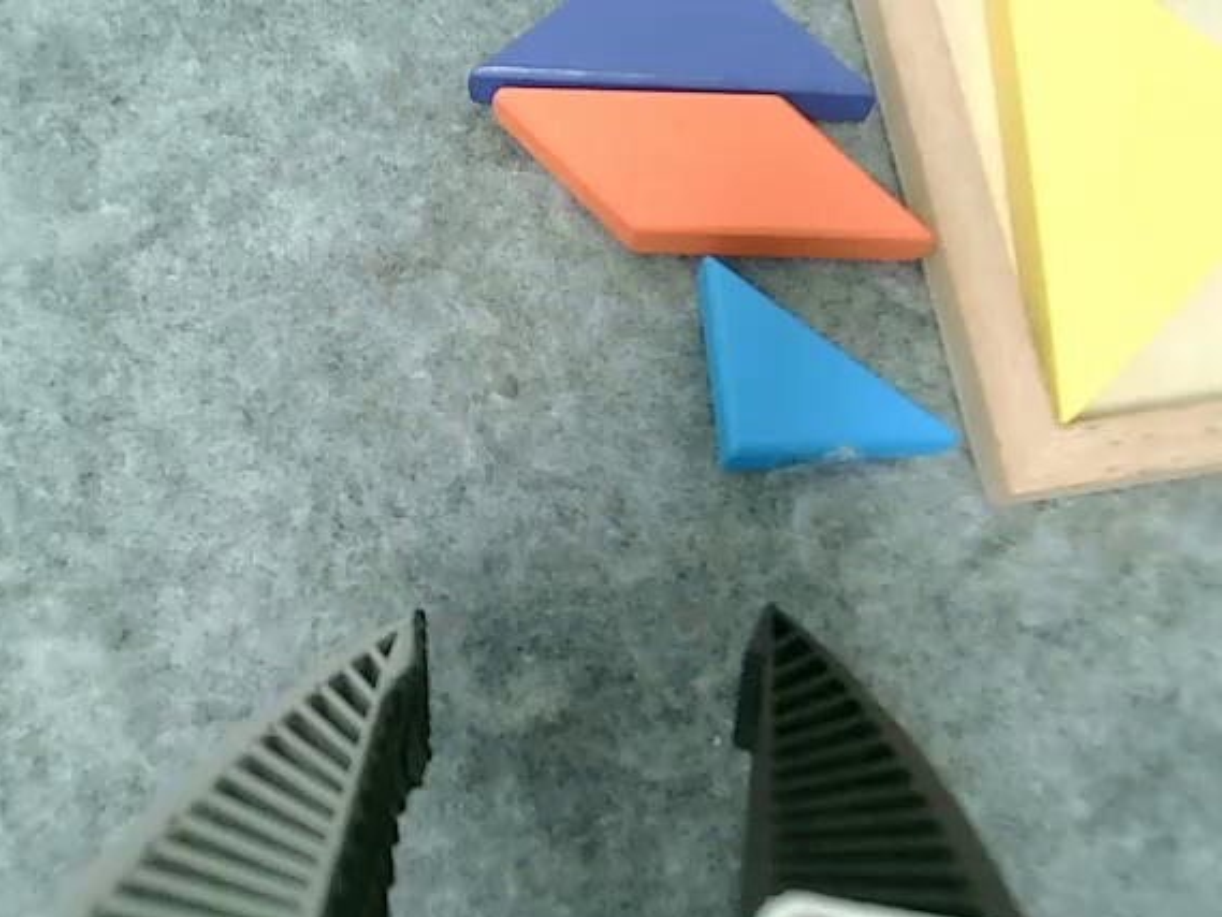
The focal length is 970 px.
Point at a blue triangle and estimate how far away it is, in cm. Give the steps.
Pixel: (782, 396)
Edges: (743, 469), (833, 343)
Size in pixels = √((833 − 743)² + (469 − 343)²) = 155 px
True size ≈ 2.4 cm
Depth = focal length × true size / size in pixels = 970 × 2.4 / 155 = 15.0 cm
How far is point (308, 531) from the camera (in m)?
0.153
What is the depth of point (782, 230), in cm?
15.4
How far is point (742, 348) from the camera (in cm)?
14.9
